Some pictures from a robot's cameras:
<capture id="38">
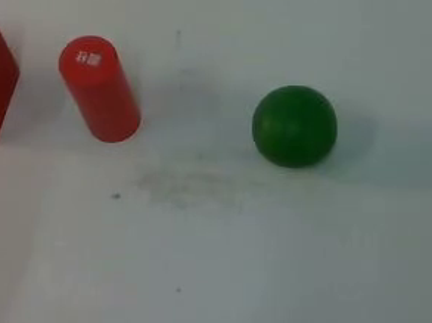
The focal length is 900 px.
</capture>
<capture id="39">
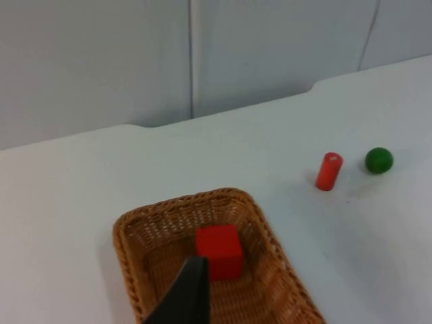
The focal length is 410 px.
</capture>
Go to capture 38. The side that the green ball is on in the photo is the right.
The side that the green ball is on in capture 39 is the right.
